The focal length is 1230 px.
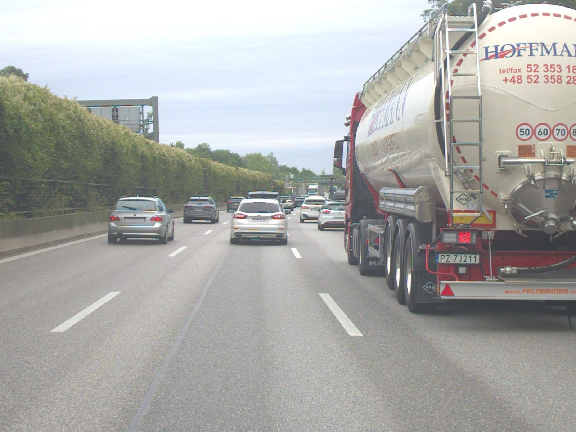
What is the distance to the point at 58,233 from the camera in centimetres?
3655

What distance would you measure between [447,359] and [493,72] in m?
3.20

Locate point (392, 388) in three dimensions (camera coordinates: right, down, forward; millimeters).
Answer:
(841, 1375, 9916)

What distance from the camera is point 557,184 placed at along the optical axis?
1291cm

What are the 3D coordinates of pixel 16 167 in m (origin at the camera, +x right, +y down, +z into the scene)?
(-7.54, -1.34, 34.11)

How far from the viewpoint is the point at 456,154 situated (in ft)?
44.3

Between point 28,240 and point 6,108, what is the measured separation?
11.3ft

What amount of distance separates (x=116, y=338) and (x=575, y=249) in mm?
6210

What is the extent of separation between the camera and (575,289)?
520 inches

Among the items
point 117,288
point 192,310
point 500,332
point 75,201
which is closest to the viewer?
point 500,332

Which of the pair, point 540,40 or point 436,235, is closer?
point 540,40

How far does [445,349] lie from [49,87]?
93.1 ft

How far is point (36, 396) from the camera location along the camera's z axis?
30.5 feet

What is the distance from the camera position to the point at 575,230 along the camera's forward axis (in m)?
13.0

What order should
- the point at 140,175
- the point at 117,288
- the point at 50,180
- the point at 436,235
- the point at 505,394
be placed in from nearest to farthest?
the point at 505,394 → the point at 436,235 → the point at 117,288 → the point at 50,180 → the point at 140,175

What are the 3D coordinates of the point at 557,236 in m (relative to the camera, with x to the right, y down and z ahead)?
(3.41, 0.25, 15.65)

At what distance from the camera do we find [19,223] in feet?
104

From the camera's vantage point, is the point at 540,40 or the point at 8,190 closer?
the point at 540,40

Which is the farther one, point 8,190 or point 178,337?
point 8,190

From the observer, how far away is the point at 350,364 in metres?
11.3

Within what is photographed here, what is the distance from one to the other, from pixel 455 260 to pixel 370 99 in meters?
13.6

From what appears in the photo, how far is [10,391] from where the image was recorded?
957 centimetres

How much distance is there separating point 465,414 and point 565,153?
480 cm
